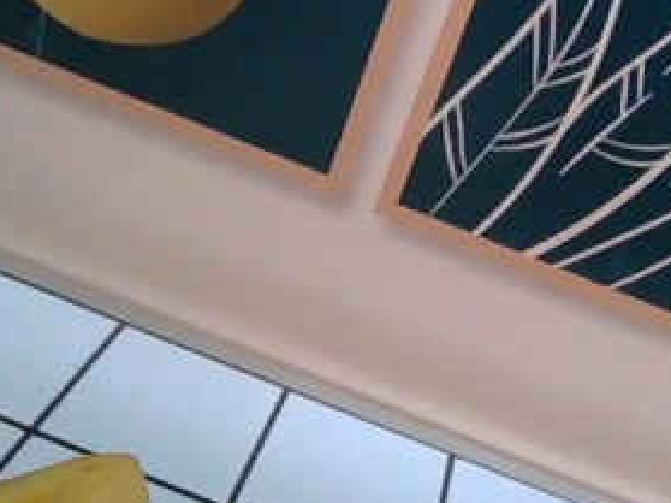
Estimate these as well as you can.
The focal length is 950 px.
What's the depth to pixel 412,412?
57.9 cm.
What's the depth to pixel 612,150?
49.0 cm.
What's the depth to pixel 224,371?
54.9 cm.
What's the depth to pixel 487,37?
48.1 cm.
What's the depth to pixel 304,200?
54.6 cm.
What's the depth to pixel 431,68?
49.5 cm.
